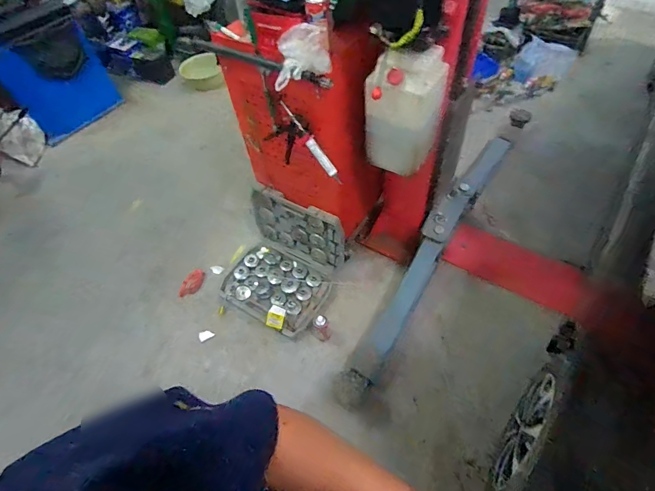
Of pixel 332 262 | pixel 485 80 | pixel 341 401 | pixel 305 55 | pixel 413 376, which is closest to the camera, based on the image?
pixel 305 55

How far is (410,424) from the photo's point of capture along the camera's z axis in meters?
1.48

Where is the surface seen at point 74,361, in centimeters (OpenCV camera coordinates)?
(-129.1, 59.4, 191.5)

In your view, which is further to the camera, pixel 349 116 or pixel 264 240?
pixel 264 240

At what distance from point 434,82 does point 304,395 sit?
4.108 ft

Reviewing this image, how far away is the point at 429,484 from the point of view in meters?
1.34

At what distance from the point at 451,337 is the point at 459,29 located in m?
1.15

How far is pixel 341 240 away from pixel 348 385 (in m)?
0.60

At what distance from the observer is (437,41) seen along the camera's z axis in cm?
103.3

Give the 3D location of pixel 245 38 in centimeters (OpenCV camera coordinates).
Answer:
(-25.1, -63.6, 115.3)

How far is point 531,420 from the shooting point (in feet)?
3.60

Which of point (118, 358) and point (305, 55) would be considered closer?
point (305, 55)

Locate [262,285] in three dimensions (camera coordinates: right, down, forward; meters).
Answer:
(-0.312, 0.191, 1.798)

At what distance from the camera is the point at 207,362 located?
1.66 meters

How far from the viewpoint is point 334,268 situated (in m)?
1.82

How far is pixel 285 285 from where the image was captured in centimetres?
178.8

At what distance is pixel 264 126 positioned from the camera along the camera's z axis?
142.9 cm

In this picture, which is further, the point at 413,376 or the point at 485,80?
the point at 485,80

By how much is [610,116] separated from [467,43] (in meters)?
1.60

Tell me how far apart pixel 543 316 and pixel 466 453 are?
2.049ft

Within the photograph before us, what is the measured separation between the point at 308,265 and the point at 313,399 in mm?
600

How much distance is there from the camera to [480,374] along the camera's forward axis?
151.2 cm

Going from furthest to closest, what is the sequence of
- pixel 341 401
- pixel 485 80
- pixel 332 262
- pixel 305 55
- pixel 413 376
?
1. pixel 485 80
2. pixel 332 262
3. pixel 413 376
4. pixel 341 401
5. pixel 305 55
